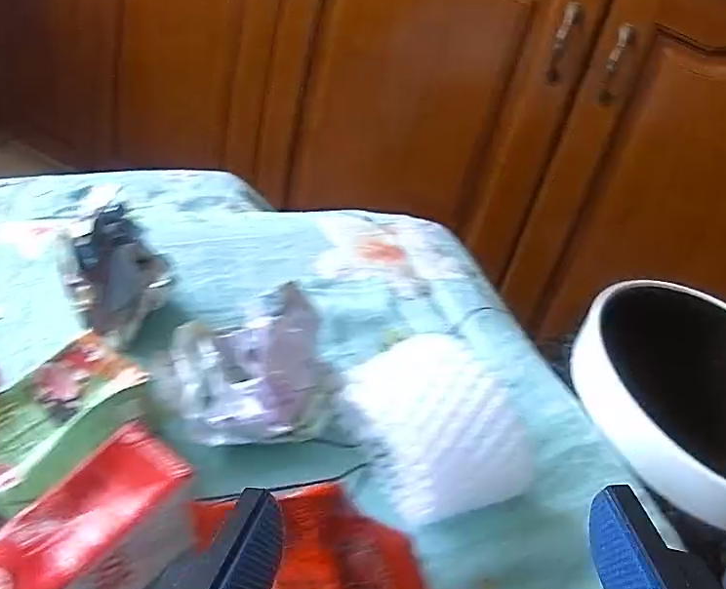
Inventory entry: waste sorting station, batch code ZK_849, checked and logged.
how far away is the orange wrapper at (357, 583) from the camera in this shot Its depth is about 21 centimetres.
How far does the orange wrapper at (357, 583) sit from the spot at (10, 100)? That's roughly 141 centimetres.
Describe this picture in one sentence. Blue gripper fingers reach over a table with a light blue floral cover, holding crumpled wrappers, packets and a white foam net, with a white bin and wooden cabinets beyond.
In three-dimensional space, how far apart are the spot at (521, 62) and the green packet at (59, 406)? The distance is about 67 centimetres.
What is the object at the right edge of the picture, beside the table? A white bin with a dark inside
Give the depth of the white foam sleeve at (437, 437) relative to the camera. Somewhere near 22 centimetres.
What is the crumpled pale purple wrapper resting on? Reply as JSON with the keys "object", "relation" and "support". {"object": "crumpled pale purple wrapper", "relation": "on", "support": "table with a light blue floral cover"}
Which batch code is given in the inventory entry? ZK_849
